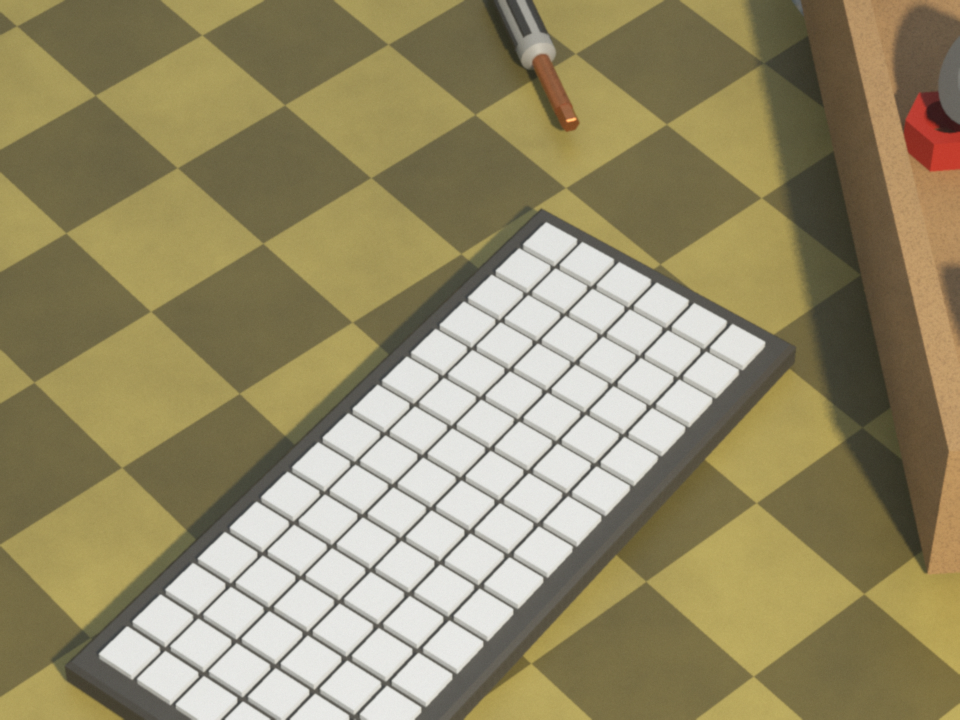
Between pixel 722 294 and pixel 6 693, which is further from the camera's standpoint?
pixel 722 294

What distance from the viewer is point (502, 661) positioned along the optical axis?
47.73 inches

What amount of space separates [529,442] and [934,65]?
29.4 centimetres

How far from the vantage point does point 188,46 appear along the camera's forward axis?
1.453 meters

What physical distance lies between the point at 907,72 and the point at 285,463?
1.165 ft

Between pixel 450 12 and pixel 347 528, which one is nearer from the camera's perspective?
pixel 347 528

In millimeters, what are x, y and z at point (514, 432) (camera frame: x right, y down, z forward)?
(14, 29, 1281)

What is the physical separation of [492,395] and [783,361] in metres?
0.121

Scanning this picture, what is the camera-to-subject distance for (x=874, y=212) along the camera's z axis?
1.318 metres

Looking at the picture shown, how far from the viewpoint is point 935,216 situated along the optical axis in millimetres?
1376

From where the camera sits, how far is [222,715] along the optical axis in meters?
1.192

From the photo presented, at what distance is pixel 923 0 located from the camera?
57.71 inches

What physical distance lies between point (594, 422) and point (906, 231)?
0.145m

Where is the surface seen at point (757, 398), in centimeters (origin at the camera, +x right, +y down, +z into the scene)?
(11.3, 1.6, 130.8)

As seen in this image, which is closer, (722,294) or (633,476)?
(633,476)

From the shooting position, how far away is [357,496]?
1259 mm

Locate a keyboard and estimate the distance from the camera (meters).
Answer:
(445, 499), 1.258 meters

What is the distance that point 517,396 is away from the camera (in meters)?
1.293
